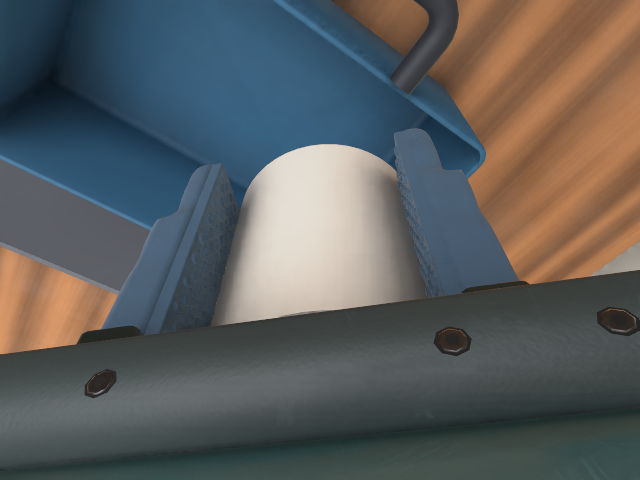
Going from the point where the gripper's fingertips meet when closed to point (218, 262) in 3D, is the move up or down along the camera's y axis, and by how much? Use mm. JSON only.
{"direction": "down", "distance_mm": 29}

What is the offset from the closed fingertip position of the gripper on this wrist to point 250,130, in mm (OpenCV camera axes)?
(-45, -52, 154)

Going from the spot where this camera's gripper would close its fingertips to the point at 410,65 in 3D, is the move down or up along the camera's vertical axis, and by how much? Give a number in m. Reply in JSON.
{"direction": "up", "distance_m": 0.051}

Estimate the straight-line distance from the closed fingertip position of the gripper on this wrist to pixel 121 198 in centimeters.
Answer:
14.5

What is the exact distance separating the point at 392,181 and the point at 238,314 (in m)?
0.074

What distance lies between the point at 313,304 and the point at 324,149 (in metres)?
0.073

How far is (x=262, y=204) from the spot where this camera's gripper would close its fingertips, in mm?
23

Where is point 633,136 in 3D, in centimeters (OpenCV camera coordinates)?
(21.7, -7.2, 31.0)

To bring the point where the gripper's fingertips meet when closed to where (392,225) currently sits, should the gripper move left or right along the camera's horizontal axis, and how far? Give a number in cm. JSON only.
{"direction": "right", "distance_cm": 2.3}

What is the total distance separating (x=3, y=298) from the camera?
0.407 m

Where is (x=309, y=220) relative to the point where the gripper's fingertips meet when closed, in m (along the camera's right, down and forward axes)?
(0.000, 0.017, -0.031)

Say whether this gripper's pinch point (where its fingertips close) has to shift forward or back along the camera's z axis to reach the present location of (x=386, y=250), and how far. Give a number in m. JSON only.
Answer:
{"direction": "back", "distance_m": 0.038}

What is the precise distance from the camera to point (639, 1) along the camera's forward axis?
0.259 m

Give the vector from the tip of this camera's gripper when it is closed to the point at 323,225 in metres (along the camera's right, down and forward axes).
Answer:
(0.003, 0.019, -0.034)

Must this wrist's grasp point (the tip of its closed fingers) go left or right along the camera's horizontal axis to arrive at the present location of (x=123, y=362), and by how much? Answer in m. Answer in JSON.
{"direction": "left", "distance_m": 0.027}

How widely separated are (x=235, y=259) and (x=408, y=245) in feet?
0.159

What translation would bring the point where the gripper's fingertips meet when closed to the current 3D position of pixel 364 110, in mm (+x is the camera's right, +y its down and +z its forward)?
(32, -63, 145)

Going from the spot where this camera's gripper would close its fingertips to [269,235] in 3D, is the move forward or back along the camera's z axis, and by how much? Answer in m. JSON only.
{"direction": "back", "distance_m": 0.030}

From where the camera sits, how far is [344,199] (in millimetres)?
127

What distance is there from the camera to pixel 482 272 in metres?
0.085
